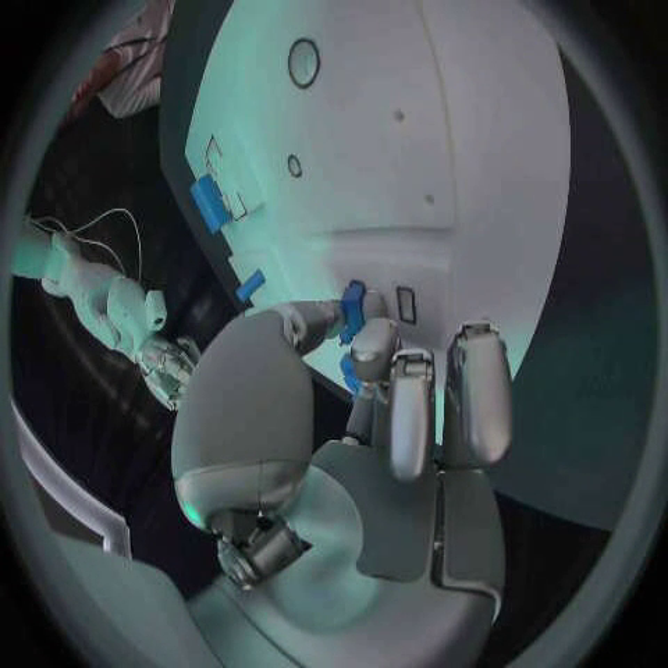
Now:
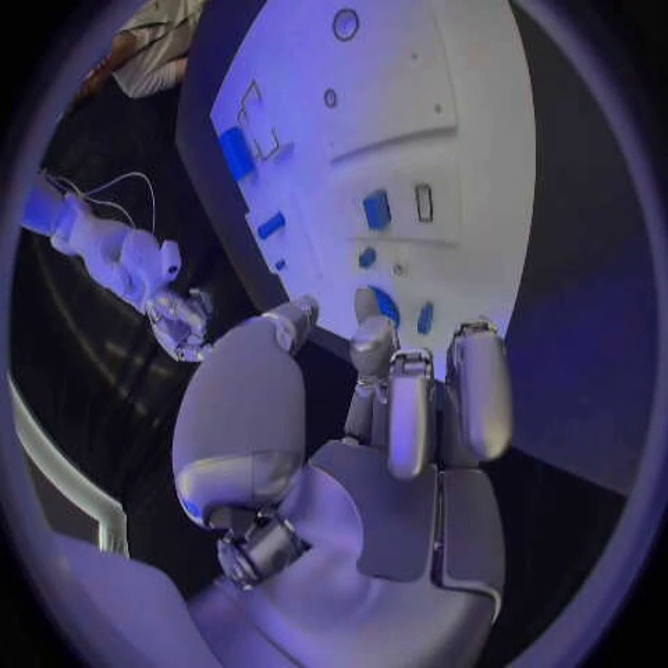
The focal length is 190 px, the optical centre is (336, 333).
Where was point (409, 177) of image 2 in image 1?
[390, 275]
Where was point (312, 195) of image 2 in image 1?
[288, 263]
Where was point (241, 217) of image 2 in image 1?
[226, 256]
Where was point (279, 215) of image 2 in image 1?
[258, 272]
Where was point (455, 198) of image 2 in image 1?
[444, 305]
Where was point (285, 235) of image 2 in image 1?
[268, 289]
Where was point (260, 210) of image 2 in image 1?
[242, 260]
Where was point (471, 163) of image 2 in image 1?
[467, 272]
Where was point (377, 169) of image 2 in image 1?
[354, 257]
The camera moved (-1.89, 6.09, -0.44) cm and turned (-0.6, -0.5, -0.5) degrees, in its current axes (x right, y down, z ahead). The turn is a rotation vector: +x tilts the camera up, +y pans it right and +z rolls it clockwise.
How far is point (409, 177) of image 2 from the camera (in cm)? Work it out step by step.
In image 1: (390, 275)
Lens distortion: too large to triangulate
Depth ≈ 11.2 cm
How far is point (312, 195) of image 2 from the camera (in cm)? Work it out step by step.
In image 1: (288, 263)
Lens distortion: too large to triangulate
Depth ≈ 18.1 cm
